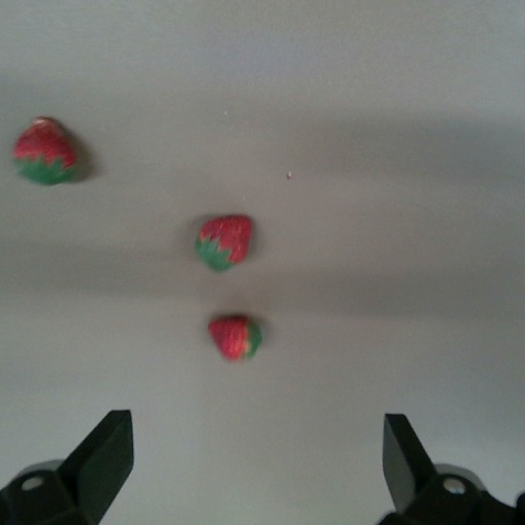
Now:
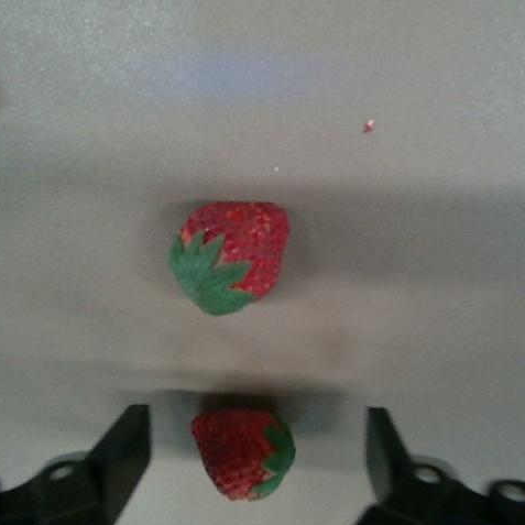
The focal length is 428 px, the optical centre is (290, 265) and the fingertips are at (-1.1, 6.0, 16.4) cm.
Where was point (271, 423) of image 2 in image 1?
[248, 324]
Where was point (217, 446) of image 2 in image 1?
[221, 336]
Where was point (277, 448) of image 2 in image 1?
[251, 336]
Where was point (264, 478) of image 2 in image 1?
[247, 351]
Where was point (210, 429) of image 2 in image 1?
[217, 328]
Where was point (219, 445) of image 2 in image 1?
[221, 334]
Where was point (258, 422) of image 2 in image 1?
[241, 324]
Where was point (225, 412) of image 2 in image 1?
[224, 320]
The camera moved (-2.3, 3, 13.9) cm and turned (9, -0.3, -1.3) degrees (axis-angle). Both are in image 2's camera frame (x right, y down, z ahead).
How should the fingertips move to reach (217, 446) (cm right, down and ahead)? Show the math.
In image 1: (221, 336)
Lens distortion: too large to triangulate
Depth by eye ≈ 15.0 cm
Right of the camera = (x - centre x) · depth / focal length = (217 - 290) · 15.0 / 428 = -2.6 cm
Down from the camera = (y - centre y) · depth / focal length = (446 - 265) · 15.0 / 428 = 6.3 cm
From the fingertips = (right, down, depth) - fingertips = (-2.6, 6.3, 15.0) - (-1.1, 6.0, 16.4) = (-1.5, 0.3, -1.4) cm
Would the fingertips close on that exact spot? yes
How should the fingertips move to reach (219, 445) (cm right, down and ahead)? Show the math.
In image 1: (221, 334)
Lens distortion: small
Without the rotation = (221, 334) rotated by (-9, 0.3, 1.3) degrees = (218, 404)
Shift in y = 404 - 445 = -41 px
Pixels from centre = 404 - 265 = 139 px
Depth = (focal length · move down - pixels from centre · move ahead) / shift = (428 · 3 - 139 · 13.9) / (-41) = (1284 - 1932.1) / (-41) = -648.1 / (-41) = 15.8 cm
Right of the camera = (x - centre x) · depth / focal length = (219 - 290) · 15.8 / 428 = -2.6 cm
Down from the camera = (y - centre y) · depth / focal length = (445 - 265) · 15.8 / 428 = 6.6 cm
From the fingertips = (right, down, depth) - fingertips = (-2.6, 6.6, 15.8) - (-1.1, 6.0, 16.4) = (-1.5, 0.6, -0.6) cm
Would the fingertips close on that exact spot? yes
